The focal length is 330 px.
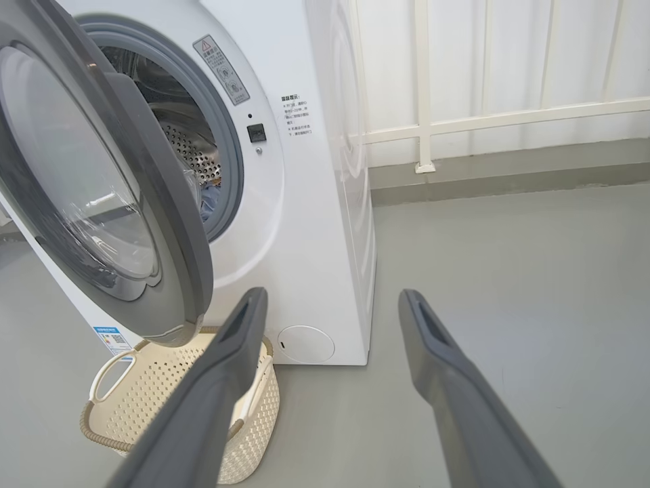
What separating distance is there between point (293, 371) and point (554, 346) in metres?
0.473

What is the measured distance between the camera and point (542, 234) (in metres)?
0.893

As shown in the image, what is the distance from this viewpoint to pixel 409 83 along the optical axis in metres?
1.058

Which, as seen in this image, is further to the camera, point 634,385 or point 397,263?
point 397,263

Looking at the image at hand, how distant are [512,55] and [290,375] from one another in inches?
43.35

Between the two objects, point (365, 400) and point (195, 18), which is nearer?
point (195, 18)

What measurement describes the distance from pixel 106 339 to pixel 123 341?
0.045 m

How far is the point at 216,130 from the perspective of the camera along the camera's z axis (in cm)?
42.3

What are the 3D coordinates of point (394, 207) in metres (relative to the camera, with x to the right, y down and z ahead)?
(0.252, -0.133, 1.205)

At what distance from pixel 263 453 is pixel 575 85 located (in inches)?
51.16

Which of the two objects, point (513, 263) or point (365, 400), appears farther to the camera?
point (513, 263)

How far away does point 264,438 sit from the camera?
48.9cm

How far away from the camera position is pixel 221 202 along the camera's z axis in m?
0.486

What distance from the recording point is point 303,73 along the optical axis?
362mm

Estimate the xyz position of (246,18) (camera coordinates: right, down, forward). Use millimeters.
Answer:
(-82, -235, 340)

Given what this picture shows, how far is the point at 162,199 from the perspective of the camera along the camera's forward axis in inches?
10.16

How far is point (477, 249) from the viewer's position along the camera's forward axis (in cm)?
88.8

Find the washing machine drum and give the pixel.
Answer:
(187, 145)
